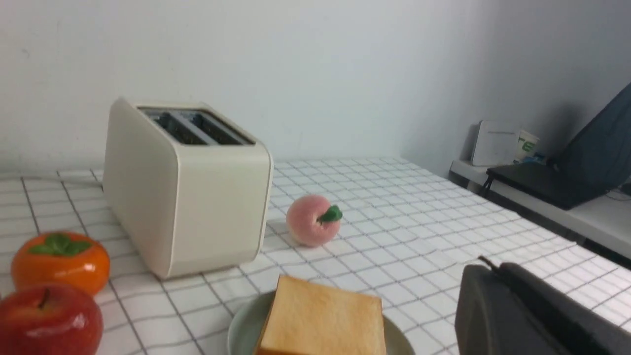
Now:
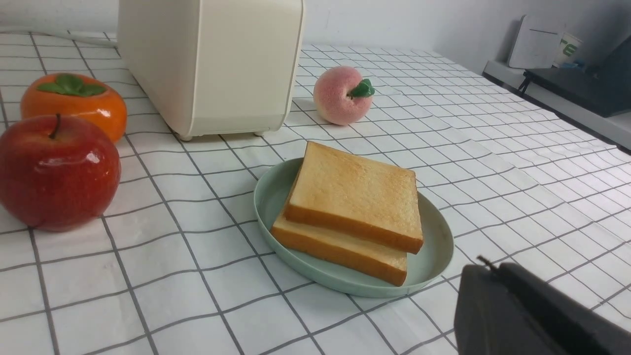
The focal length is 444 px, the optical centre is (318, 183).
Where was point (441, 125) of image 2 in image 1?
[408, 237]
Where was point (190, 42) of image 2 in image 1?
[169, 197]
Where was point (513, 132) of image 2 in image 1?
[478, 237]
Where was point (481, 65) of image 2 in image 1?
[447, 165]
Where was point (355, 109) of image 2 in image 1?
[325, 233]
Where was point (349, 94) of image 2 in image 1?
[318, 220]
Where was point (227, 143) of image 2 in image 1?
[205, 277]
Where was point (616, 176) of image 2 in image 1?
[577, 275]
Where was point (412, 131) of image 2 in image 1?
[381, 245]
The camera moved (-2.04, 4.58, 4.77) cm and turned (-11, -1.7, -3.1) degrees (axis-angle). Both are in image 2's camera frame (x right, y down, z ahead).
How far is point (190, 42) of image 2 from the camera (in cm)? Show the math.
Match in image 1: (169, 197)
Lens distortion: small
Corrected for the turn = (169, 197) rotated by (11, 1.7, 3.1) degrees = (183, 104)
Parallax in y = 104 - 42 = 62 px
Pixels from centre = 104 - 183 = -79 px
Depth = (focal length × move down - pixels from centre × move ahead) / parallax = (444 × 4.58 - (-79) × 4.77) / 62 = (2033.52 - (-376.83)) / 62 = 2410.35 / 62 = 38.9 cm
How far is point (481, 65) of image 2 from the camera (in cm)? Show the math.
Match in image 1: (447, 165)
Lens distortion: small
Corrected for the turn = (447, 165) rotated by (11, 1.7, 3.1) degrees = (468, 85)
Parallax in y = 85 - 65 = 20 px
Pixels from centre = 85 - 183 = -98 px
Depth = (focal length × move down - pixels from centre × move ahead) / parallax = (444 × 4.58 - (-98) × 4.77) / 20 = (2033.52 - (-467.46)) / 20 = 2500.98 / 20 = 125.0 cm
